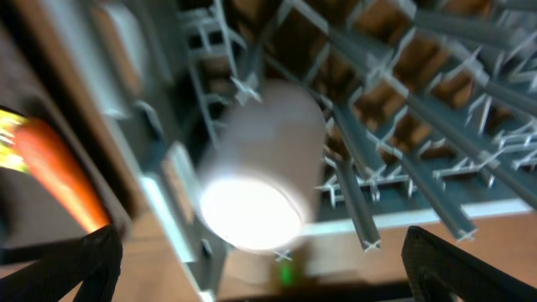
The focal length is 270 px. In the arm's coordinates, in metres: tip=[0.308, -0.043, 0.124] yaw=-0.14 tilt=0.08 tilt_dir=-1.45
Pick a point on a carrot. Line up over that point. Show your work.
Carrot: at (39, 146)
Going straight down, the gripper lands at: (264, 197)
Gap right in the image: about -0.171 m
Gap up in the image: about -0.022 m (measured in the arm's xy plane; from this camera angle, the point appears above the landing spot)
Image right, in the arm's axes = (cos(yaw), sin(yaw)) = (cos(-0.14), sin(-0.14)) = (0.990, -0.140)
Image up, in the arm's axes = (-sin(yaw), cos(yaw)) = (0.140, 0.990)
Move = gap right * image right + gap up * image up = -0.171 * (0.990, -0.140) + (-0.022) * (0.140, 0.990) = (-0.172, 0.002) m
New position = tip + move = (0.308, -0.043) + (-0.172, 0.002) = (0.136, -0.041) m
Length of the move = sqrt((-0.172)^2 + 0.002^2) = 0.172 m
Lined up before the move (within 0.02 m)? 0.172 >= 0.02, so no
